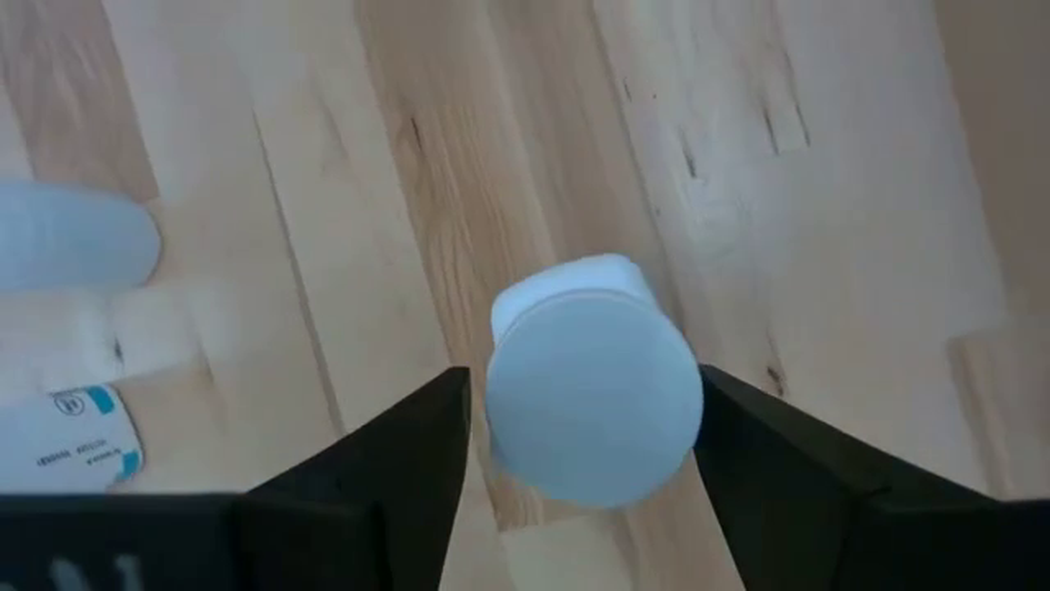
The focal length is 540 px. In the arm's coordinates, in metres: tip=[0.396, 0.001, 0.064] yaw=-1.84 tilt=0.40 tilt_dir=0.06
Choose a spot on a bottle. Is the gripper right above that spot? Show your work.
Bottle: pixel (77, 235)
Where the gripper would land: (583, 390)
Error right in the image ≈ -0.155 m
Error up in the image ≈ 0.038 m
Image right, in the arm's axes = (cos(yaw), sin(yaw)) = (cos(-1.84), sin(-1.84)) = (-0.266, -0.964)
Image up, in the arm's axes = (-sin(yaw), cos(yaw)) = (0.964, -0.266)
Move = error right * image right + error up * image up = -0.155 * (-0.266, -0.964) + 0.038 * (0.964, -0.266) = (0.078, 0.139) m
New position = tip + move = (0.396, 0.001) + (0.078, 0.139) = (0.474, 0.140) m
Length of the move = sqrt(0.078^2 + 0.139^2) = 0.159 m
Lined up (within 0.02 m)? 0.159 >= 0.02, so no
